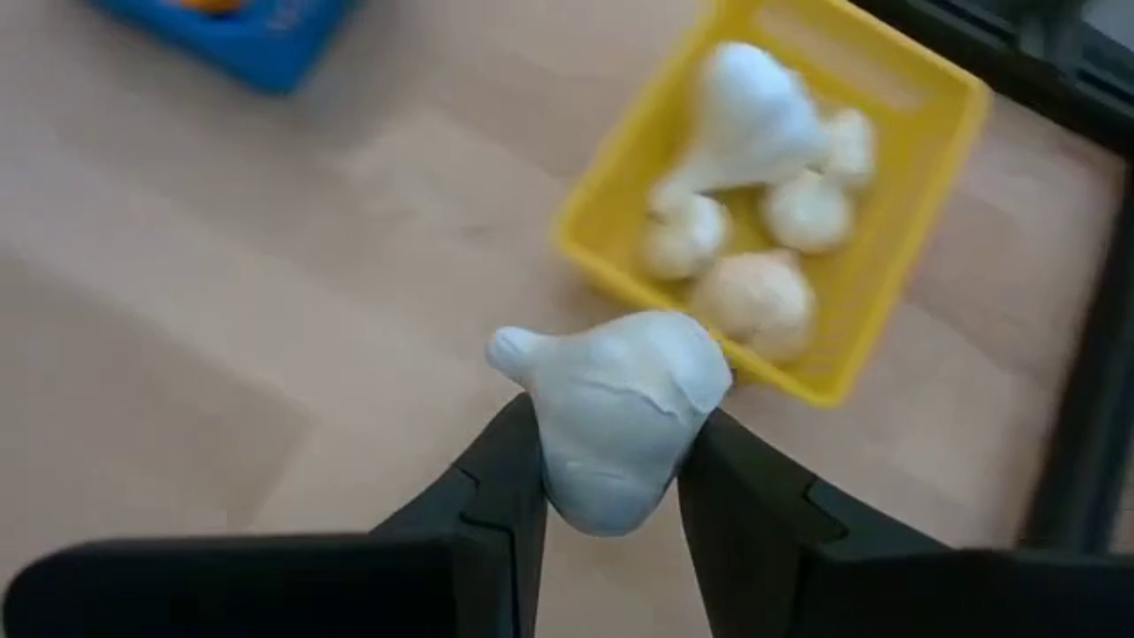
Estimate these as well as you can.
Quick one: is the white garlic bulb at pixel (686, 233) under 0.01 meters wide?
No
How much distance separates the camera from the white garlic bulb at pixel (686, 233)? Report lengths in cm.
Around 22.9 centimeters.
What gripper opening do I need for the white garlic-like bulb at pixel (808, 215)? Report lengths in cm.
Maybe 3.4 centimeters.
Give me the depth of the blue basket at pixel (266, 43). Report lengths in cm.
The blue basket at pixel (266, 43) sits about 21.4 centimeters away.
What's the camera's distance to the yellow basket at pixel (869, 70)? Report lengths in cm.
23.9 centimeters.
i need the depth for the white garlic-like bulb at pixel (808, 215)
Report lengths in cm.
Roughly 23.7 centimeters from the viewpoint.
